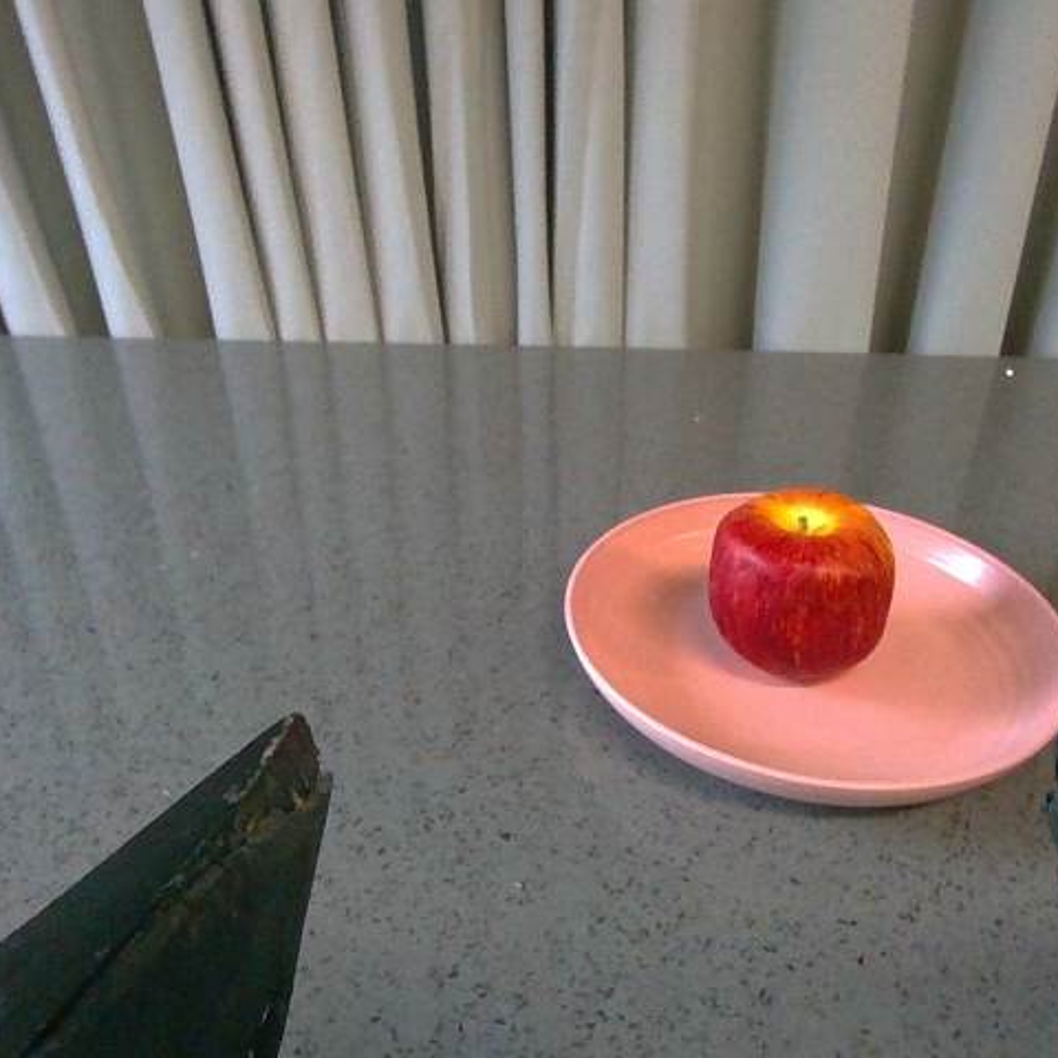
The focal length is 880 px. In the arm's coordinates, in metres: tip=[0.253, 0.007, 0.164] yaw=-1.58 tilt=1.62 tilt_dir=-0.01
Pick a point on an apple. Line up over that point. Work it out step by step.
Apple: pixel (801, 585)
Going straight down, the gripper lands: below the picture
Error right in the picture ≈ 0.066 m
Error up in the picture ≈ 0.182 m
Picture right, in the arm's axes = (cos(yaw), sin(yaw)) = (cos(-1.58), sin(-1.58)) = (-0.009, -1.000)
Picture up, in the arm's axes = (-sin(yaw), cos(yaw)) = (1.000, -0.009)
Move = error right · picture right + error up · picture up = 0.066 · (-0.009, -1.000) + 0.182 · (1.000, -0.009) = (0.181, -0.068) m
New position = tip + move = (0.253, 0.007) + (0.181, -0.068) = (0.434, -0.061) m
Distance to move = √(0.181² + (-0.068)²) = 0.193 m
Lined up already (within 0.02 m)? 0.193 ≥ 0.02, so no
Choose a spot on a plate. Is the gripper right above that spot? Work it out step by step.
Plate: pixel (926, 739)
Going straight down, the gripper lands: below the picture
Error right in the picture ≈ 0.115 m
Error up in the picture ≈ 0.165 m
Picture right, in the arm's axes = (cos(yaw), sin(yaw)) = (cos(-1.58), sin(-1.58)) = (-0.009, -1.000)
Picture up, in the arm's axes = (-sin(yaw), cos(yaw)) = (1.000, -0.009)
Move = error right · picture right + error up · picture up = 0.115 · (-0.009, -1.000) + 0.165 · (1.000, -0.009) = (0.164, -0.116) m
New position = tip + move = (0.253, 0.007) + (0.164, -0.116) = (0.417, -0.109) m
Distance to move = √(0.164² + (-0.116)²) = 0.201 m
Lined up (within 0.02 m)? 0.201 ≥ 0.02, so no
